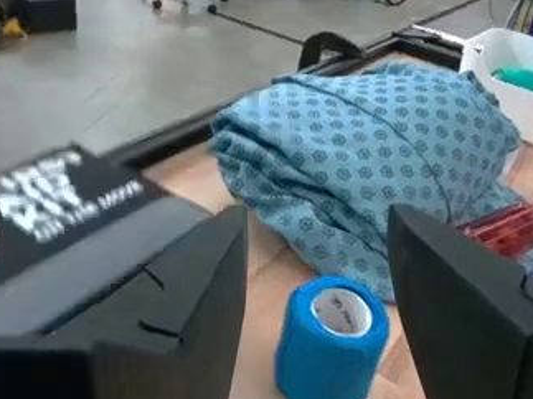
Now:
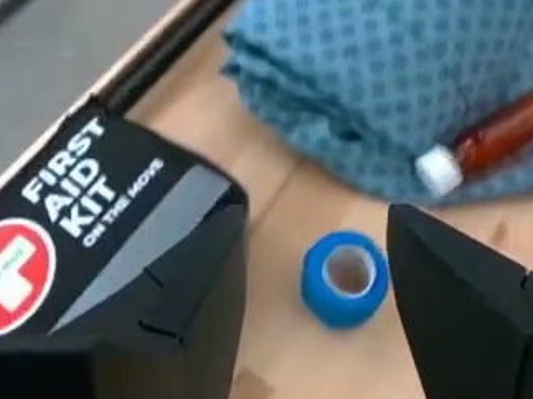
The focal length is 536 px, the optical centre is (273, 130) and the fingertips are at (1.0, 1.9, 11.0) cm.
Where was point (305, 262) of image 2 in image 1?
[291, 305]
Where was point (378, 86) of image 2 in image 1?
[364, 169]
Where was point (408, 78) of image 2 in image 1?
[393, 167]
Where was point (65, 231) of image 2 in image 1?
[14, 224]
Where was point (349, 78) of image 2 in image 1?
[336, 160]
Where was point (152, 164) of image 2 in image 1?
[129, 184]
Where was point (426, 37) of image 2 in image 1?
[408, 136]
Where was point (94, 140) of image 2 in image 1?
[69, 164]
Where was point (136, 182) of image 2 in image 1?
[109, 194]
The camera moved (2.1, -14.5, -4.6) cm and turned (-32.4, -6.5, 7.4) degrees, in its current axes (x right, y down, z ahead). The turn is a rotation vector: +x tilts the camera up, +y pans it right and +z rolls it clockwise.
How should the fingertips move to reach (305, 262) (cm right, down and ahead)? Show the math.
In image 1: (291, 305)
Lens distortion: small
With the camera's turn undone = (291, 305) rotated by (32.4, 6.5, -7.4) degrees = (355, -14)
Parallax in y = -14 - 262 = -276 px
Pixels from centre = -14 - 130 = -144 px
Depth = (focal length * move down - pixels from centre * move ahead) / parallax = (536 * (-14.5) - (-144) * (-4.6)) / (-276) = (-7772 - 662.4) / (-276) = -8434.4 / (-276) = 30.6 cm
Right of the camera = (x - centre x) * depth / focal length = (305 - 273) * 30.6 / 536 = 1.8 cm
Down from the camera = (y - centre y) * depth / focal length = (262 - 130) * 30.6 / 536 = 7.5 cm
From the fingertips = (right, down, depth) - fingertips = (1.8, 7.5, 30.6) - (1.0, 1.9, 11.0) = (0.8, 5.6, 19.6) cm
If I closed now, would that point be between the fingertips? no
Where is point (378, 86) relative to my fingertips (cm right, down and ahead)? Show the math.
In image 1: (364, 169)
Lens distortion: small
With the camera's turn undone = (364, 169) rotated by (32.4, 6.5, -7.4) degrees = (430, -181)
Parallax in y = -181 - 86 = -267 px
Pixels from centre = -181 - 130 = -311 px
Depth = (focal length * move down - pixels from centre * move ahead) / parallax = (536 * (-14.5) - (-311) * (-4.6)) / (-267) = (-7772 - 1430.6) / (-267) = -9202.6 / (-267) = 34.5 cm
Right of the camera = (x - centre x) * depth / focal length = (378 - 273) * 34.5 / 536 = 6.8 cm
Down from the camera = (y - centre y) * depth / focal length = (86 - 130) * 34.5 / 536 = -2.8 cm
From the fingertips = (right, down, depth) - fingertips = (6.8, -2.8, 34.5) - (1.0, 1.9, 11.0) = (5.8, -4.7, 23.5) cm
If I closed now, would that point be between the fingertips? no
